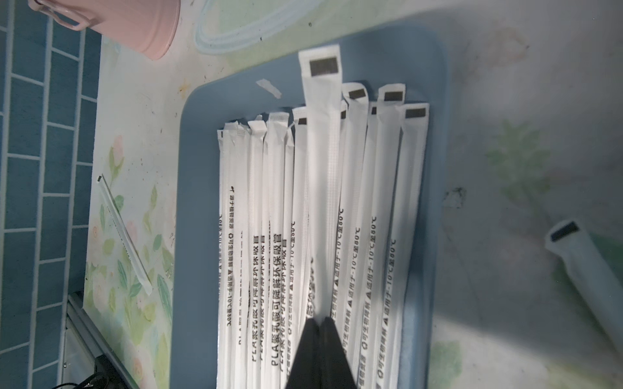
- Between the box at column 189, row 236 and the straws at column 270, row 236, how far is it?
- 7.3 cm
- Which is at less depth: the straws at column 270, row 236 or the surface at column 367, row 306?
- the surface at column 367, row 306
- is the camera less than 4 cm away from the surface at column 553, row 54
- nope
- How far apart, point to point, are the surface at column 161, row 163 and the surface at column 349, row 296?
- 27.8 cm
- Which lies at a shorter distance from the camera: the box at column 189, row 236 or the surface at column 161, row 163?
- the box at column 189, row 236
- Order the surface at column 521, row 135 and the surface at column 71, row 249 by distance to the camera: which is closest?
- the surface at column 521, row 135
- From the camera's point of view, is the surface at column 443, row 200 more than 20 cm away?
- nope
